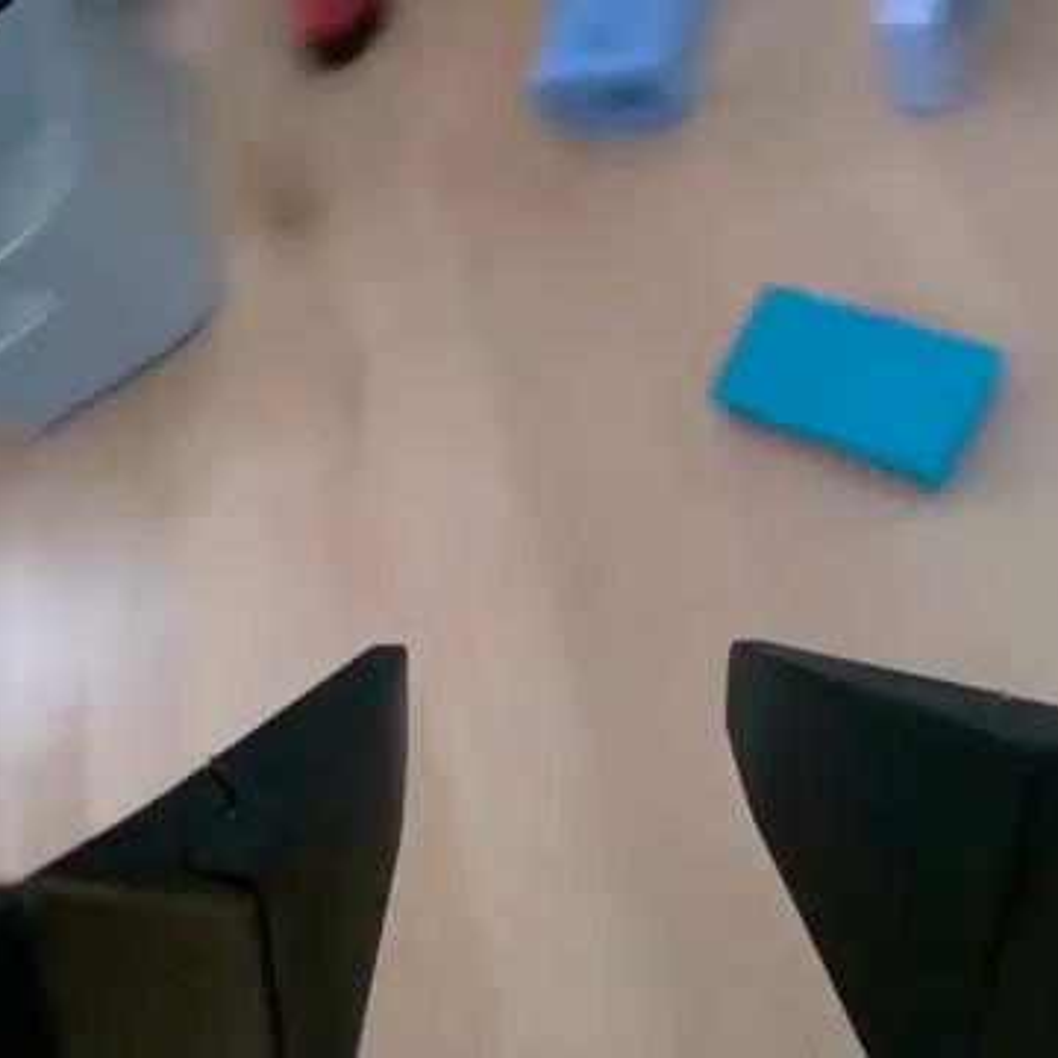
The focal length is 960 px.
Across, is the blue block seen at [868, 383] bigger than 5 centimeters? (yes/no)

No.

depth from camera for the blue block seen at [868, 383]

23.4 centimeters.

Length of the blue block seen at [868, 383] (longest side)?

6.1 centimeters.

